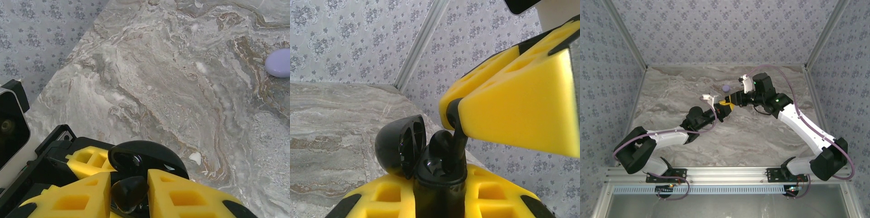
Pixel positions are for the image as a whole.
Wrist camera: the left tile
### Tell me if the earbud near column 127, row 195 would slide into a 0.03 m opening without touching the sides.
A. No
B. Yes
B. Yes

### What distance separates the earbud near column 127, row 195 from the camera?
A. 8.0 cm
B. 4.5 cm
A. 8.0 cm

